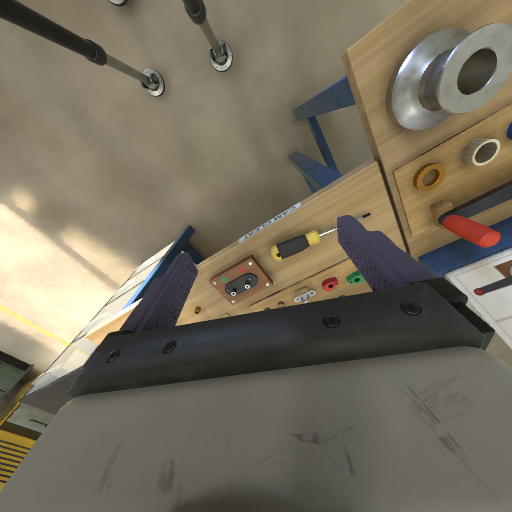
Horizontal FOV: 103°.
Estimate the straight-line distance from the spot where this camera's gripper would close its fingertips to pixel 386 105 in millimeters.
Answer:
325

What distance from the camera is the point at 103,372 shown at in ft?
0.205

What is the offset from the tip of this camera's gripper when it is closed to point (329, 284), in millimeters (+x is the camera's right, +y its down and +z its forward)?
(162, 72, 304)

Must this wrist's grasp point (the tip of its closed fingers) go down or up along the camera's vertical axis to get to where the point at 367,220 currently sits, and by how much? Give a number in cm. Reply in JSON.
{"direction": "up", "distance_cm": 6.3}

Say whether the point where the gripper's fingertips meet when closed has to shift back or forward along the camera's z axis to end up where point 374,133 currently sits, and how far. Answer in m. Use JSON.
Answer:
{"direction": "forward", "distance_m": 0.170}

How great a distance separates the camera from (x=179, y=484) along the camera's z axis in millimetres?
36

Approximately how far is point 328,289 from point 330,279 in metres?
0.024

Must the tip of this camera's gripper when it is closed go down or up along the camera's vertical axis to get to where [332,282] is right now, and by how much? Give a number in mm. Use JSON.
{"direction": "down", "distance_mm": 67}

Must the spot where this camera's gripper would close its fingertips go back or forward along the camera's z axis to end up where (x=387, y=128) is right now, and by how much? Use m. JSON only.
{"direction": "forward", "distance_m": 0.166}

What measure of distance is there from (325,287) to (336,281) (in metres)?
0.028

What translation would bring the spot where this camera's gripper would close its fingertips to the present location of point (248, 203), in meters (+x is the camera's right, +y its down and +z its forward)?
(-0.049, -0.310, 1.062)

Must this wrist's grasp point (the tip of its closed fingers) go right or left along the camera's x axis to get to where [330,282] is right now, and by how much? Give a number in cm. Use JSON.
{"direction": "right", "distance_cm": 16.4}

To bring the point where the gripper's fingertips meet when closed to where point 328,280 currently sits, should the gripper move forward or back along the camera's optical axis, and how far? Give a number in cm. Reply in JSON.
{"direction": "forward", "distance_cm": 30.9}

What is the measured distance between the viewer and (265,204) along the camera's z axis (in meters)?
1.216

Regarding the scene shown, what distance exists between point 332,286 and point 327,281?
0.017 m

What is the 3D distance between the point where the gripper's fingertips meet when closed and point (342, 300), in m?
0.096

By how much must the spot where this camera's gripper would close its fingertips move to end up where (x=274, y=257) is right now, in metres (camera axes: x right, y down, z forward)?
(0.034, 0.010, 0.258)

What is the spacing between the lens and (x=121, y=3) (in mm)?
764

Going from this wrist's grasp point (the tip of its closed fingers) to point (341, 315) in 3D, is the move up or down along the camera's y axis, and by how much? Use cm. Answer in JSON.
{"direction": "down", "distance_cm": 2.4}

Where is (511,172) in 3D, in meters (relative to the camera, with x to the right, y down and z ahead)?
(0.436, -0.142, 0.343)
